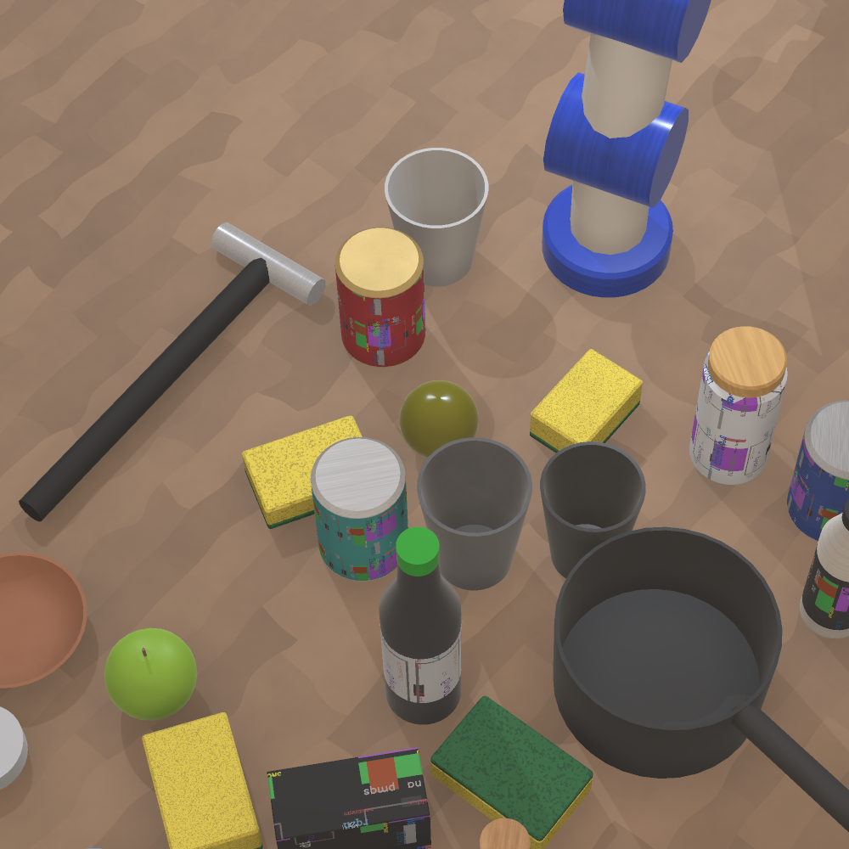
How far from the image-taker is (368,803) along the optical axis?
145.3 centimetres

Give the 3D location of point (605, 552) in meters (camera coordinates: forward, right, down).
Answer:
(1.543, 0.140, 0.099)

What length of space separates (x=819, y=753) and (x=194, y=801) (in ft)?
1.570

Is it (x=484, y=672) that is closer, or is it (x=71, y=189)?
(x=484, y=672)

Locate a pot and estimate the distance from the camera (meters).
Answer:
[675,660], 1.580 meters

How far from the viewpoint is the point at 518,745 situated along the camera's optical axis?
59.57 inches

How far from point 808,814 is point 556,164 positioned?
22.29 inches

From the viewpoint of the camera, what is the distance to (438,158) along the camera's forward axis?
5.743 feet

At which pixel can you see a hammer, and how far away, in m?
[176, 359], 1.721 m

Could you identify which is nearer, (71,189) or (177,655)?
(177,655)

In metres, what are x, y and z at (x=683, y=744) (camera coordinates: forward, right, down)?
(1.473, 0.191, 0.235)

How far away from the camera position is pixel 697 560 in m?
1.566

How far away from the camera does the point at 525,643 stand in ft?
5.231

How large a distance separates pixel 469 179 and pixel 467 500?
304 mm

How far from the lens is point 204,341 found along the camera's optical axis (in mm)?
1737

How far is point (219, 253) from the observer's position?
1.813 meters

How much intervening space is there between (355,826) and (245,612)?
239 millimetres

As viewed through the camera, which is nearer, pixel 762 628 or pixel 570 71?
pixel 762 628

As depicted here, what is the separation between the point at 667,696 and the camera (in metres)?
1.563
